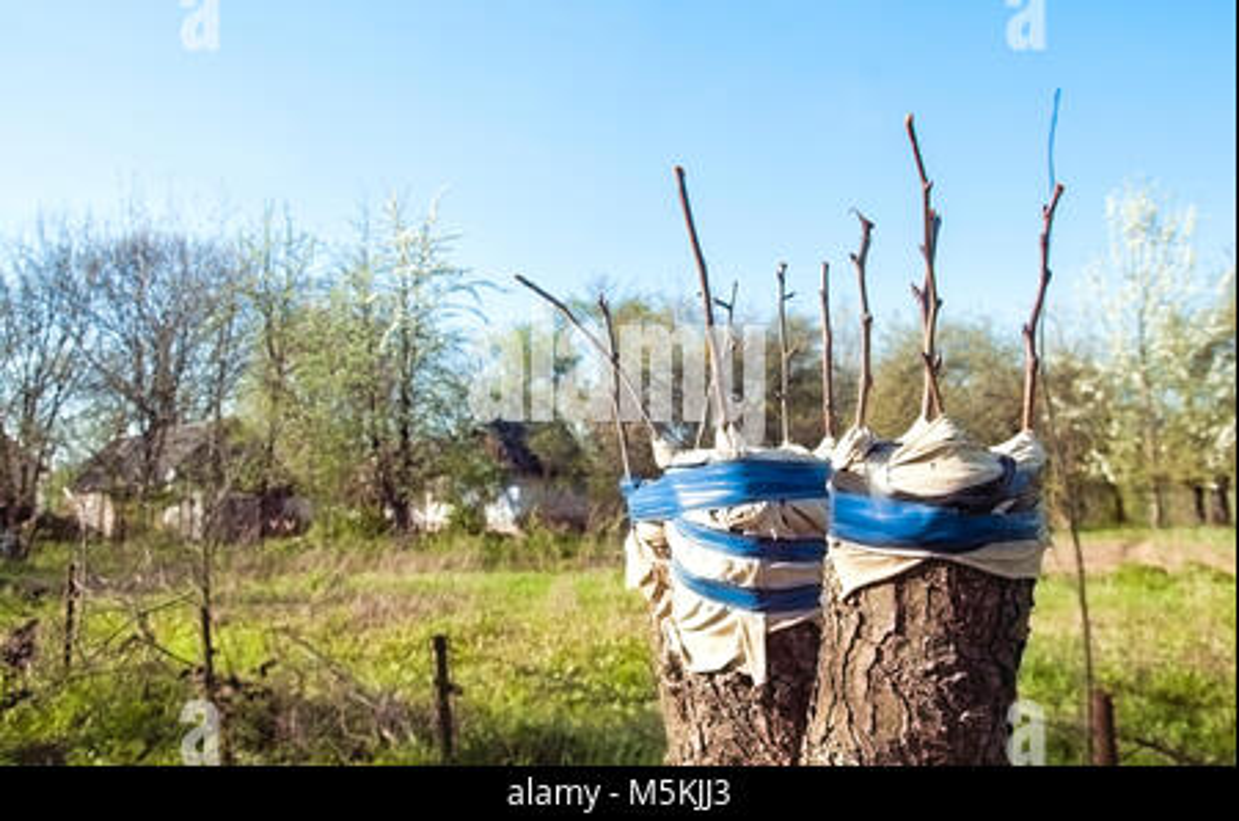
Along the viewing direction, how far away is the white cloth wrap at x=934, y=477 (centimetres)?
103.1 centimetres.
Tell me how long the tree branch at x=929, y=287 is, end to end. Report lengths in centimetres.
24.1 centimetres.
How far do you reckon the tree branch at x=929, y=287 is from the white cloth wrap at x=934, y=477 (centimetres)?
16.1 centimetres.
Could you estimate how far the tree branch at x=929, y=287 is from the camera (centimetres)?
109.2 centimetres.
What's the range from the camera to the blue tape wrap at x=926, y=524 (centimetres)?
103.0 centimetres.
